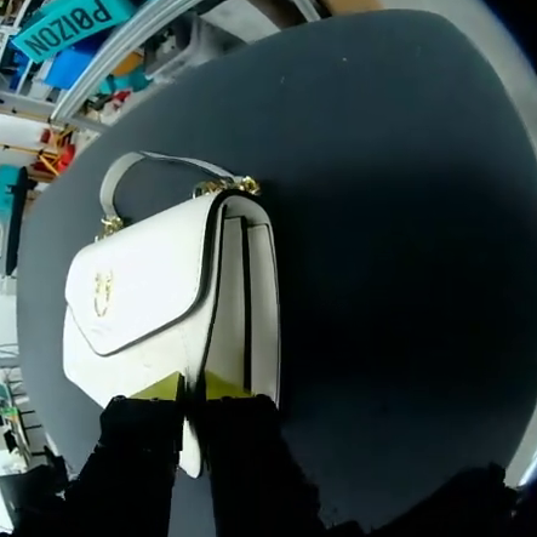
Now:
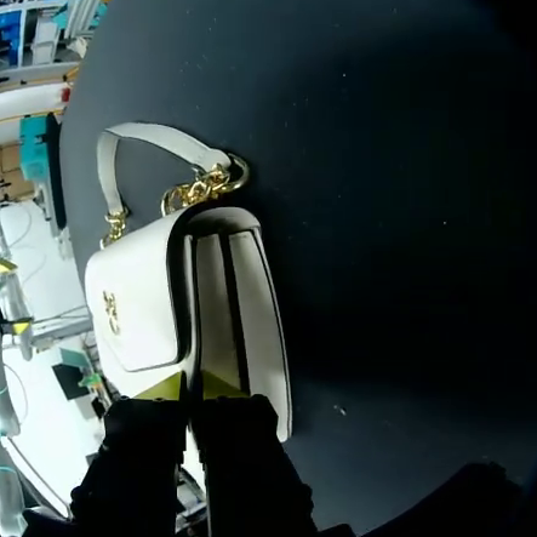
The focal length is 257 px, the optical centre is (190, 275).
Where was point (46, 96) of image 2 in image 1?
[28, 131]
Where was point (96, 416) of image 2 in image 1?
[6, 448]
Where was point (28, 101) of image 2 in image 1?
[12, 131]
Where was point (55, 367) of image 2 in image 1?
out of view
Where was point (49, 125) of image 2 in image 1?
[20, 178]
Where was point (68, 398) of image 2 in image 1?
out of view
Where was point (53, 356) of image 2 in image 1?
out of view
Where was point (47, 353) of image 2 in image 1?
out of view
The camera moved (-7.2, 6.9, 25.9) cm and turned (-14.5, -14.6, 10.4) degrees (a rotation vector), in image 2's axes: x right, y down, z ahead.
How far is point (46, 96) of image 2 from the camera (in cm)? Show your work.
Same point in image 1: (28, 131)
Lens distortion: too large to triangulate
Depth by eye ≈ 237.0 cm
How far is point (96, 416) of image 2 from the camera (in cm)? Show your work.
Same point in image 1: (6, 448)
Lens distortion: too large to triangulate
Depth by eye ≈ 313.7 cm
